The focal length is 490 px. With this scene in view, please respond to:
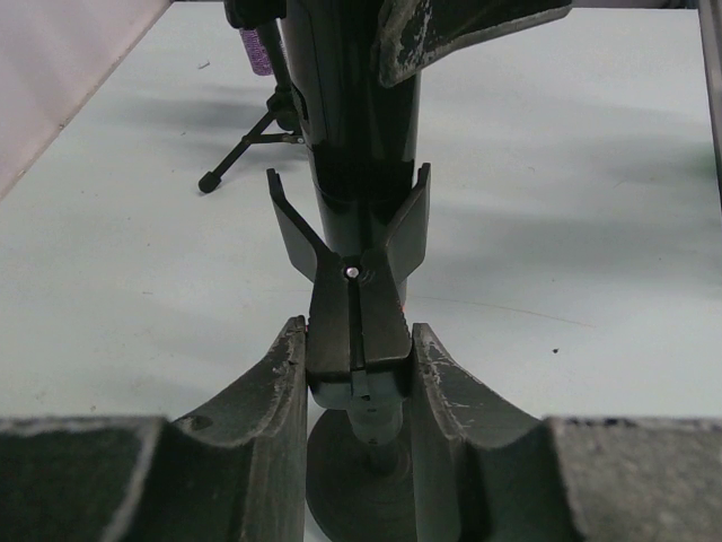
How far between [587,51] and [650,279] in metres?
0.297

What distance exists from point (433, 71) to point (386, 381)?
1.643ft

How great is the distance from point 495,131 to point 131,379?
39.9cm

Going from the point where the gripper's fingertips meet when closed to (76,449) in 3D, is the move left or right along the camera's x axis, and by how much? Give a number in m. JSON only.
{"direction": "left", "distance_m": 0.021}

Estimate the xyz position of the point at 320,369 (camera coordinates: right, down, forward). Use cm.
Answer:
(-0.9, 2.2, 11.1)

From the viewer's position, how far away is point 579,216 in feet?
1.341

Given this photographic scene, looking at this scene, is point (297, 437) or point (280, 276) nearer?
point (297, 437)

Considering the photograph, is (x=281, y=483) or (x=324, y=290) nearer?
(x=281, y=483)

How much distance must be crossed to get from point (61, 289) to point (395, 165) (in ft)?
1.393

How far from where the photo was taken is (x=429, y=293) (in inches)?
15.37

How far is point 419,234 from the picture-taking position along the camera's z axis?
0.530ft

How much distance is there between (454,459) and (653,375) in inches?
13.27

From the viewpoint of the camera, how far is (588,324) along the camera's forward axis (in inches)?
13.99

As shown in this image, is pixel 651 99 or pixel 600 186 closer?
pixel 600 186

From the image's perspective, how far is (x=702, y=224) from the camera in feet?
1.269

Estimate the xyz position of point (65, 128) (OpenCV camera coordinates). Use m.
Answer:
(-0.358, -0.173, 0.594)

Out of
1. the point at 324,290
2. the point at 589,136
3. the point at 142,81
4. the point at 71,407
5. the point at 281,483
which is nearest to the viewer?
the point at 281,483

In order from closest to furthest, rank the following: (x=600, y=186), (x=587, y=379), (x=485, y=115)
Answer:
(x=587, y=379), (x=600, y=186), (x=485, y=115)

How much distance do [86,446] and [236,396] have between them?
0.186 ft

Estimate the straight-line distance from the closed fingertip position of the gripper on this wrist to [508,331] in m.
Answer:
0.240

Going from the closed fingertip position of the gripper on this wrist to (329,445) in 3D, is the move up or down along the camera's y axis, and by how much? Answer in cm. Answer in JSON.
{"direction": "down", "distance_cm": 9.7}

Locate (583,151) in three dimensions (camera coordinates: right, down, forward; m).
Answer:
(0.209, -0.111, 0.448)

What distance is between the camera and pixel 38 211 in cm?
51.6

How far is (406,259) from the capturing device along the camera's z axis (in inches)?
6.25

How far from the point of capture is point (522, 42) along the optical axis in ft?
1.812

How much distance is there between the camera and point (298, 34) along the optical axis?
11.6 cm

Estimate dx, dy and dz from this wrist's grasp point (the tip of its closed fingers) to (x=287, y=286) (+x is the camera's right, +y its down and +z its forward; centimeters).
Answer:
(-6.5, -0.6, 26.6)
